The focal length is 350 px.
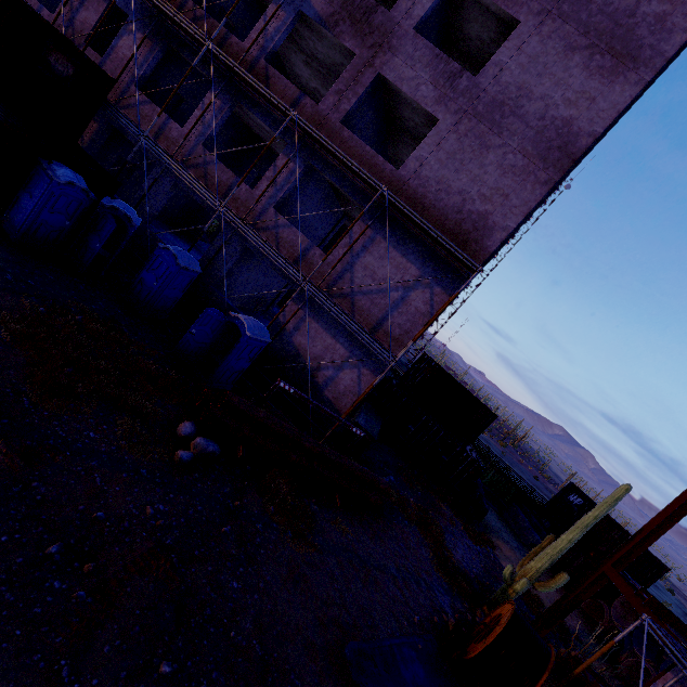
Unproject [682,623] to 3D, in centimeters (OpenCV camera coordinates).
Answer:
(1003, 828, 1021)

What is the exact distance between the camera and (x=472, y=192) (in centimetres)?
1228

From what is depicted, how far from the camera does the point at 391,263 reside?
42.2 ft

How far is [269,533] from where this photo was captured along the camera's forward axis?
7748 mm

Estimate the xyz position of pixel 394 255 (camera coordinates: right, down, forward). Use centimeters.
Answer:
(192, -328, 1283)

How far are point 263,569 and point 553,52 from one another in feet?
57.0

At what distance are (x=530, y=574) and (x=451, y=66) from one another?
17.5 metres

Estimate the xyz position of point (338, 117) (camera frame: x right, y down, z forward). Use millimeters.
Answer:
(-171, -8475, 13002)

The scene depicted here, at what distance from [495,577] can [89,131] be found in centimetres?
2625

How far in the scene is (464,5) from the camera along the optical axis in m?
13.5

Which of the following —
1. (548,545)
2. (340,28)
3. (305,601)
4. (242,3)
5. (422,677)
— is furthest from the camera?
(242,3)

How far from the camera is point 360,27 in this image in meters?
12.7

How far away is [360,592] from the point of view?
827 centimetres

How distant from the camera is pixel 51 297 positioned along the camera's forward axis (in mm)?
8986

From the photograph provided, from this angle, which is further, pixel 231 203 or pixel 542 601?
pixel 542 601

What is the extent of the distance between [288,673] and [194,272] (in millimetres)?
10982

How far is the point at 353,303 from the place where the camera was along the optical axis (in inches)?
518

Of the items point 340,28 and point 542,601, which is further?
point 542,601

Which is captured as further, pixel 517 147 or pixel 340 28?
pixel 340 28

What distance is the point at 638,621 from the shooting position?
843 centimetres

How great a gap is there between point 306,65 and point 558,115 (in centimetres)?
1303

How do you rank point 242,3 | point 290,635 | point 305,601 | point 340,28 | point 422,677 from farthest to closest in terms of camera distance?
point 242,3
point 340,28
point 422,677
point 305,601
point 290,635

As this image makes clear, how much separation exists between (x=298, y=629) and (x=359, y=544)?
12.2 feet
